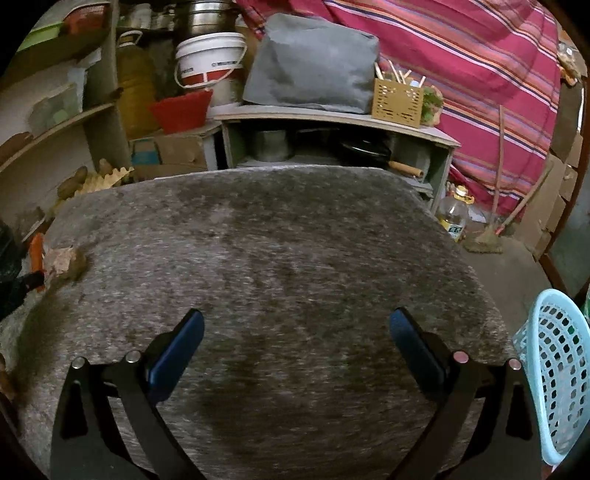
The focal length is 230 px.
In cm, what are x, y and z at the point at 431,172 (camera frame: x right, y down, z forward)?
(45.8, -23.7, 64.4)

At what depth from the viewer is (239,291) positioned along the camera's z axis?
0.188 m

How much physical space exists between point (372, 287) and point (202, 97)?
744mm

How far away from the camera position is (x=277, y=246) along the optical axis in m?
0.230

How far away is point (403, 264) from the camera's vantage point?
206 millimetres

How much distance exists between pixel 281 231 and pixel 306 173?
14.3 cm

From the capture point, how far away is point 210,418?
0.347ft

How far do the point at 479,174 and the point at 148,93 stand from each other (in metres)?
1.624

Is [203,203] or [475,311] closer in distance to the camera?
[475,311]

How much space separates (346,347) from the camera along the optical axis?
0.489 ft

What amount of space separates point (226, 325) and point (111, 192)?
1.216 feet

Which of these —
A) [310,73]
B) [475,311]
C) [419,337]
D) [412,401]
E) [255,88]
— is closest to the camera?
[419,337]

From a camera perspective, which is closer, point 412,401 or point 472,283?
point 412,401

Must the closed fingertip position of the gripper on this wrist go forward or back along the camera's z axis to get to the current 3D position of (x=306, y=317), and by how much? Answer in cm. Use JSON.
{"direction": "forward", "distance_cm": 4.0}

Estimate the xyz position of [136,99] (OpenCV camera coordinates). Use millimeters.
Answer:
(-593, -531, 561)

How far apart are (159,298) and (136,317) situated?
30 mm

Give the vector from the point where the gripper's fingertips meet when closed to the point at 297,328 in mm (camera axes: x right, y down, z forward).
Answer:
(0, 28, 33)

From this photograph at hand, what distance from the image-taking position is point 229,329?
160 millimetres

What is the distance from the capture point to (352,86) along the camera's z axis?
0.563 meters

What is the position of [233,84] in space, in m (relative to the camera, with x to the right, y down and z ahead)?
(-0.252, -0.639, 0.729)

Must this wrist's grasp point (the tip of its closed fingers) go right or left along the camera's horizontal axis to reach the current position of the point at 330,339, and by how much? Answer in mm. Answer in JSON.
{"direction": "right", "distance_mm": 24}

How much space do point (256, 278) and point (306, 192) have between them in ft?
0.525

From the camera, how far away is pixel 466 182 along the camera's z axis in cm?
94.6

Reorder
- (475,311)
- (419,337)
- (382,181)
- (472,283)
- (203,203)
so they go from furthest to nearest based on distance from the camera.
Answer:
(382,181) > (203,203) > (472,283) > (475,311) > (419,337)

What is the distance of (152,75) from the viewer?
0.593 meters

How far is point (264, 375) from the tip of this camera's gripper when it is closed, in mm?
58

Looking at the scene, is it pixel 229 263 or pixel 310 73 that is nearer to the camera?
pixel 229 263
